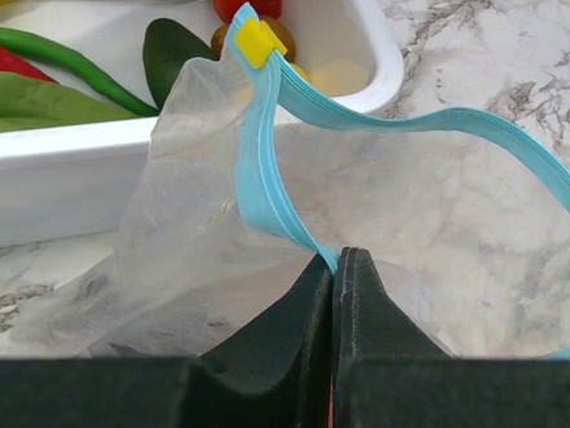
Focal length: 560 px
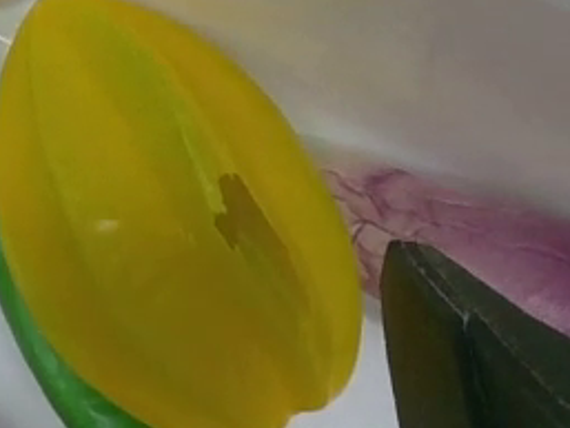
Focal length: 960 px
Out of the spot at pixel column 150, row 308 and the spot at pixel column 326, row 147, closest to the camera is the spot at pixel column 150, row 308.
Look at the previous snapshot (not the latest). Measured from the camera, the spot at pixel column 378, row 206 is 17.3 inches away.
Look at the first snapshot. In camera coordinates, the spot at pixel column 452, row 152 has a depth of 18.6 inches.
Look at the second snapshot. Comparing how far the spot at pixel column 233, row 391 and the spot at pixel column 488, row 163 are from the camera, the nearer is the spot at pixel column 233, row 391.
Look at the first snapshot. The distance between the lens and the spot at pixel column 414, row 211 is 17.4 inches.
